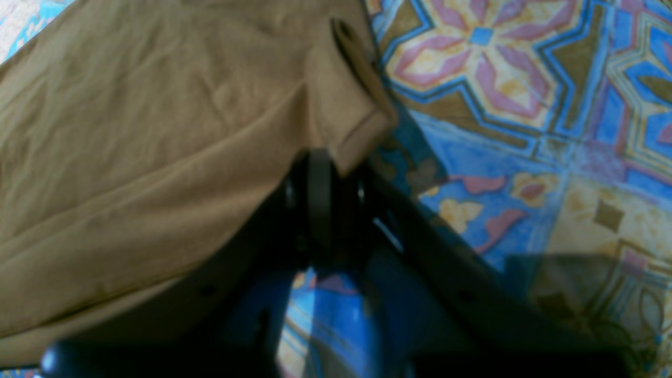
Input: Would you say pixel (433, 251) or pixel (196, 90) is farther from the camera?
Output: pixel (196, 90)
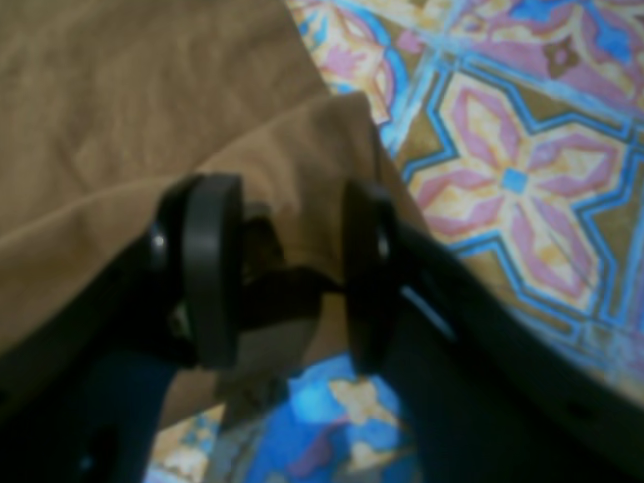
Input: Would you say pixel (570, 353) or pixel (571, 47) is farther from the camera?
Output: pixel (571, 47)
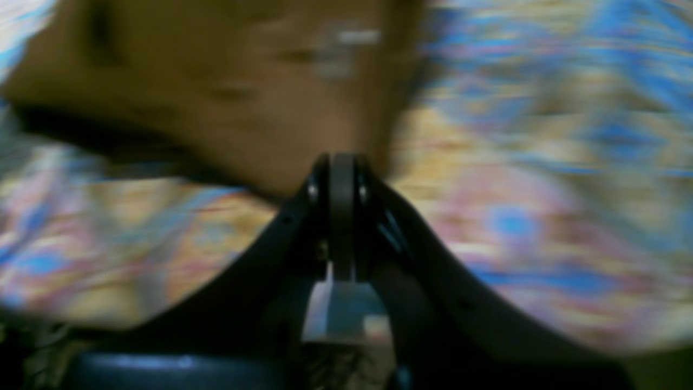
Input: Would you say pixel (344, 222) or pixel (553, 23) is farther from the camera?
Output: pixel (553, 23)
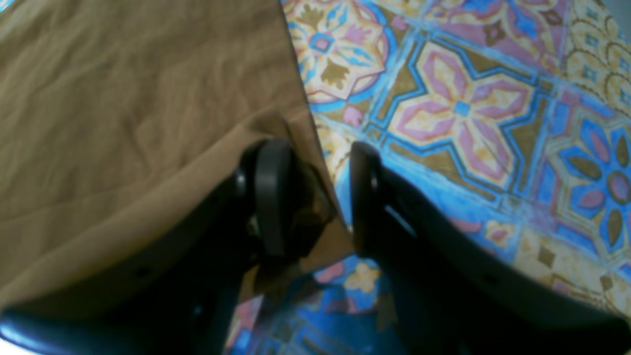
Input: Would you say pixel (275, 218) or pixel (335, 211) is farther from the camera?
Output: pixel (335, 211)
